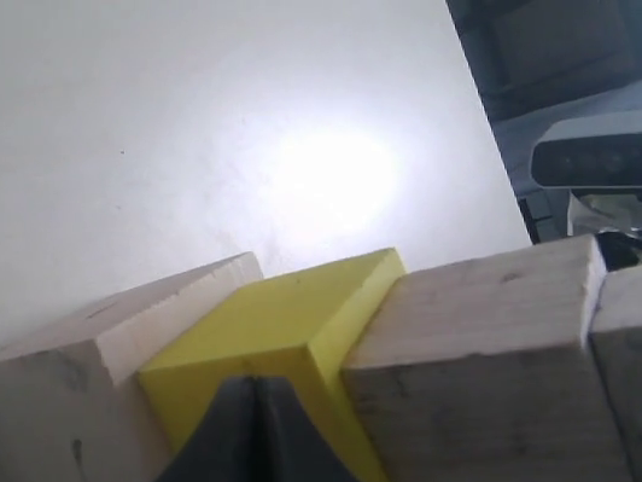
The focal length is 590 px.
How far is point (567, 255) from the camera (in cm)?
13.8
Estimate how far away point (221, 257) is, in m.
0.33
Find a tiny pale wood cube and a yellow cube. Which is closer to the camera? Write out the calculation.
Tiny pale wood cube: at (471, 375), depth ≈ 11.7 cm
Yellow cube: at (292, 326), depth ≈ 14.6 cm
Comparison: 11.7 < 14.6
Closer to the camera: tiny pale wood cube
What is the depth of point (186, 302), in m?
0.19
